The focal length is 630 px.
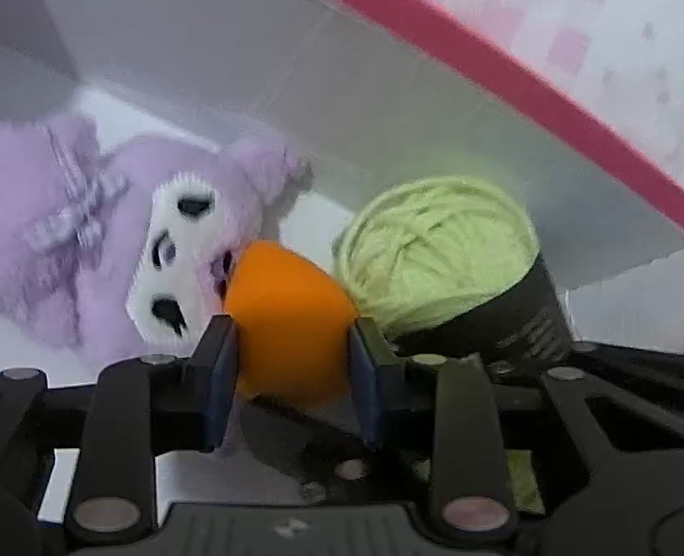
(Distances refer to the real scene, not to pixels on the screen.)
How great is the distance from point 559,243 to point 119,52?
0.565ft

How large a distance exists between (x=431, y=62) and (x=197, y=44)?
0.07 metres

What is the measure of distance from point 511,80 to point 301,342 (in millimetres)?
88

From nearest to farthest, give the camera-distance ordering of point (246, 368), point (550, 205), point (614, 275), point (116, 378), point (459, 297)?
point (116, 378) < point (246, 368) < point (459, 297) < point (550, 205) < point (614, 275)

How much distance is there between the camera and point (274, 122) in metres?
0.20

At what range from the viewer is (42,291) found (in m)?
0.16

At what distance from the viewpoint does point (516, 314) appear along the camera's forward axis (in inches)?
7.09

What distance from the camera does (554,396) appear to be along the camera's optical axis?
93 mm

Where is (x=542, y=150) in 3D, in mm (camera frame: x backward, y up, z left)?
(-181, 37, -61)

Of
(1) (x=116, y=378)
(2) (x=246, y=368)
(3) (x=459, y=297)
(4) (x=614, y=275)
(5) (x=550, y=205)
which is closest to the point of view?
(1) (x=116, y=378)

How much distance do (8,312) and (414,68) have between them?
5.19 inches

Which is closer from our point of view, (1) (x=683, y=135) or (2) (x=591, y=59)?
(2) (x=591, y=59)

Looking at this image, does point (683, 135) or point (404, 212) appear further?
point (683, 135)

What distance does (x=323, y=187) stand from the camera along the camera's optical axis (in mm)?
231

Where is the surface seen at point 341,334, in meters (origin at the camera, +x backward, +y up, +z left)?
(-0.158, -0.014, 0.000)

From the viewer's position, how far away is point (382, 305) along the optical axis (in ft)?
0.61

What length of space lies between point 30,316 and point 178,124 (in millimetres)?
89

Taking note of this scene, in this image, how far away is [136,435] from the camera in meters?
0.08

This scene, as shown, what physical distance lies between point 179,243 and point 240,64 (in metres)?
0.06

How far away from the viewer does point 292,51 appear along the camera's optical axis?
0.17m

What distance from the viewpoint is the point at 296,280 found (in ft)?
0.52

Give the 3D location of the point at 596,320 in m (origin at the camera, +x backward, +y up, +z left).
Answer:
(-0.247, -0.020, -0.106)

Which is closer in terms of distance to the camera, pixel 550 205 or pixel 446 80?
pixel 446 80
